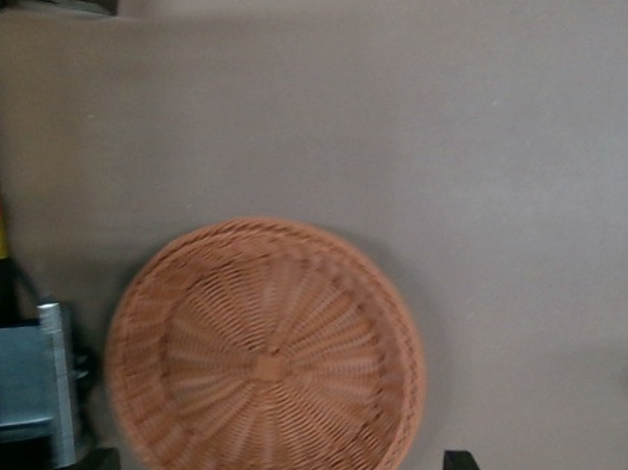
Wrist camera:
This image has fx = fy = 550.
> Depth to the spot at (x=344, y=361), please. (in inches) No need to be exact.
20 inches.
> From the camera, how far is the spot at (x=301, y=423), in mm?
522 millimeters.
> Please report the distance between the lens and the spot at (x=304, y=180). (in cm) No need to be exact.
52 centimeters.
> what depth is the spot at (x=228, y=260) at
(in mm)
517 millimeters.
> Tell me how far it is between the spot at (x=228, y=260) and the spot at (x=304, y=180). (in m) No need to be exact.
0.10 meters.
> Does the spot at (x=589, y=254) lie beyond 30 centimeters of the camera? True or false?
True.
